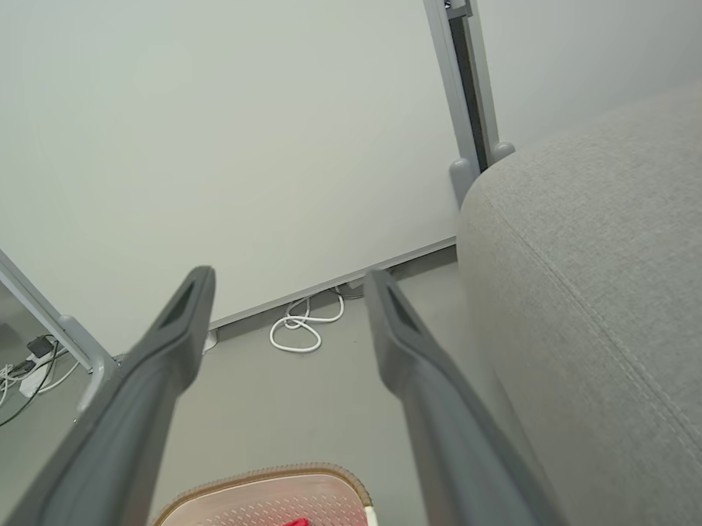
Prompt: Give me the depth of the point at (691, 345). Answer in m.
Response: Approximately 0.214m.

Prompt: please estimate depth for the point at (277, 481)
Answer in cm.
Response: Approximately 43.5cm.

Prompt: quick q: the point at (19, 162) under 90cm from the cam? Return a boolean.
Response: True

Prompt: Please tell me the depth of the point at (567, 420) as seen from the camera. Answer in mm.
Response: Approximately 276mm.

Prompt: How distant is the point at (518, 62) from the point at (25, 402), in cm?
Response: Approximately 150.9cm.

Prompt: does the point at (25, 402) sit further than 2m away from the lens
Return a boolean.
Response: False

